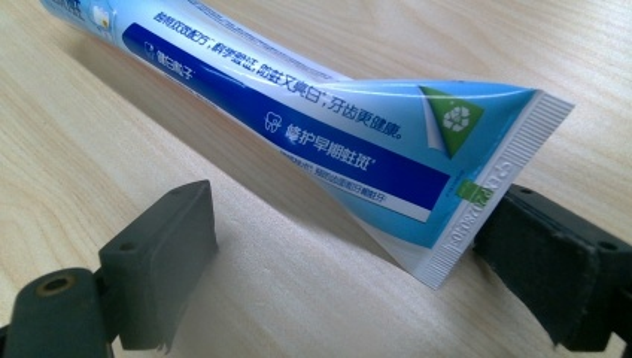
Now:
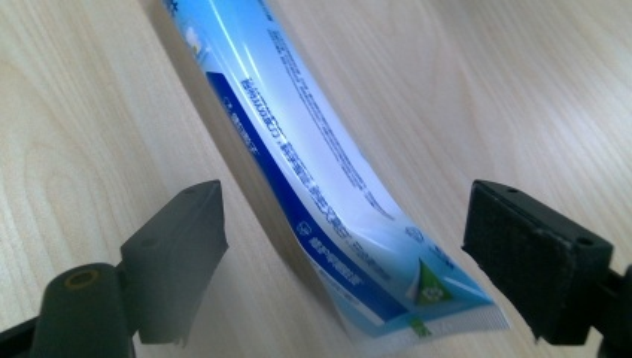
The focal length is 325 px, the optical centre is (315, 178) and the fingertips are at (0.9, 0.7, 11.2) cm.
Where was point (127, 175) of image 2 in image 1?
[79, 196]
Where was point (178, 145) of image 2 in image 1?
[129, 149]
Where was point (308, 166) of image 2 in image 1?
[246, 53]
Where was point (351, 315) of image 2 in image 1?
[383, 222]
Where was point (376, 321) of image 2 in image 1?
[419, 214]
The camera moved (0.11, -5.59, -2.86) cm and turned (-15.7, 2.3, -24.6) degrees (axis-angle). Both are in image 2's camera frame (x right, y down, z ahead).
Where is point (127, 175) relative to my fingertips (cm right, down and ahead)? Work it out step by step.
In image 1: (79, 196)
Lens distortion: small
Corrected for the turn = (79, 196) rotated by (15.7, -2.3, 24.6) degrees = (77, -7)
Disparity in y = -7 - 175 = -182 px
Pixels from centre = -7 - 178 = -185 px
Depth = (focal length * move down - pixels from centre * move ahead) / disparity = (325 * (-5.59) - (-185) * (-2.86)) / (-182) = (-1816.75 - 529.1) / (-182) = -2345.85 / (-182) = 12.9 cm
Right of the camera = (x - centre x) * depth / focal length = (127 - 315) * 12.9 / 325 = -7.5 cm
Down from the camera = (y - centre y) * depth / focal length = (175 - 178) * 12.9 / 325 = -0.1 cm
From the fingertips = (right, down, depth) - fingertips = (-7.5, -0.1, 12.9) - (0.9, 0.7, 11.2) = (-8.4, -0.8, 1.7) cm
Would the fingertips close on that exact spot? no
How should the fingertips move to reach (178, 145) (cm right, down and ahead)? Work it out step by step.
In image 1: (129, 149)
Lens distortion: small
Corrected for the turn = (129, 149) rotated by (15.7, -2.3, 24.6) degrees = (145, -35)
Disparity in y = -35 - 145 = -180 px
Pixels from centre = -35 - 178 = -213 px
Depth = (focal length * move down - pixels from centre * move ahead) / disparity = (325 * (-5.59) - (-213) * (-2.86)) / (-180) = (-1816.75 - 609.18) / (-180) = -2425.93 / (-180) = 13.5 cm
Right of the camera = (x - centre x) * depth / focal length = (178 - 315) * 13.5 / 325 = -5.7 cm
Down from the camera = (y - centre y) * depth / focal length = (145 - 178) * 13.5 / 325 = -1.4 cm
From the fingertips = (right, down, depth) - fingertips = (-5.7, -1.4, 13.5) - (0.9, 0.7, 11.2) = (-6.6, -2.1, 2.3) cm
Would the fingertips close on that exact spot? no
